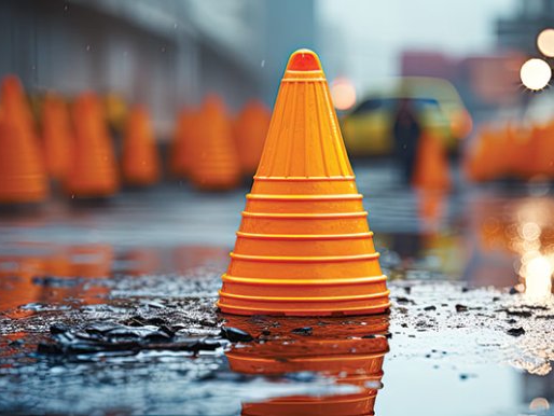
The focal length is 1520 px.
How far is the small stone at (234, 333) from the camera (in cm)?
633.2
